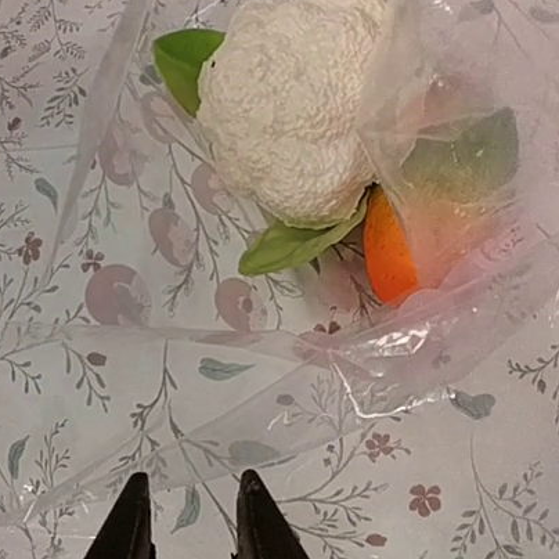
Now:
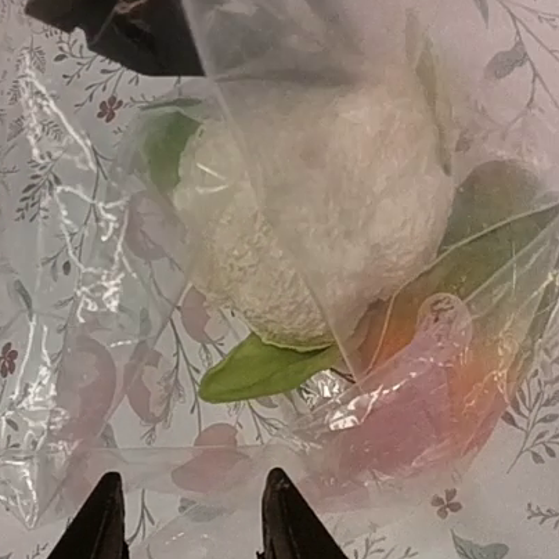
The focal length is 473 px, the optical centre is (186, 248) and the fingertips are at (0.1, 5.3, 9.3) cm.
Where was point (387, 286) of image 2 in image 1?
[377, 171]
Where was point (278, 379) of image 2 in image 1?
[299, 253]
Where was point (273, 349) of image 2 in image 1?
[294, 230]
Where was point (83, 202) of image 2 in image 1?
[107, 108]
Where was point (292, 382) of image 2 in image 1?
[310, 253]
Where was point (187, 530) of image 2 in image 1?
[206, 389]
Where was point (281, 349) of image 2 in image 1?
[301, 229]
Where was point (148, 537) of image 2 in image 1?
[169, 401]
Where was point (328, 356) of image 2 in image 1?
[337, 231]
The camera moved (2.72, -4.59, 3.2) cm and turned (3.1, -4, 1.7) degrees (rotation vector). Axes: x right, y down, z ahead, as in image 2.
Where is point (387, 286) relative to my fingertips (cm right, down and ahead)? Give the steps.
Same point in image 1: (377, 171)
Lens distortion: too large to triangulate
Depth ≈ 16.7 cm
Right of the camera ≈ 7.6 cm
Down from the camera ≈ 1.4 cm
From the fingertips = (right, down, depth) − fingertips = (7.6, 1.4, 16.7) − (0.1, 5.3, 9.3) = (7.5, -3.9, 7.4) cm
Between the fingers? no
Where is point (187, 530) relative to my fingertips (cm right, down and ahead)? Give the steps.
Same point in image 1: (206, 389)
Lens distortion: too large to triangulate
Depth ≈ 18.5 cm
Right of the camera ≈ 0.1 cm
Down from the camera ≈ 12.6 cm
From the fingertips = (right, down, depth) − fingertips = (0.1, 12.6, 18.5) − (0.1, 5.3, 9.3) = (0.0, 7.3, 9.2) cm
Between the fingers? no
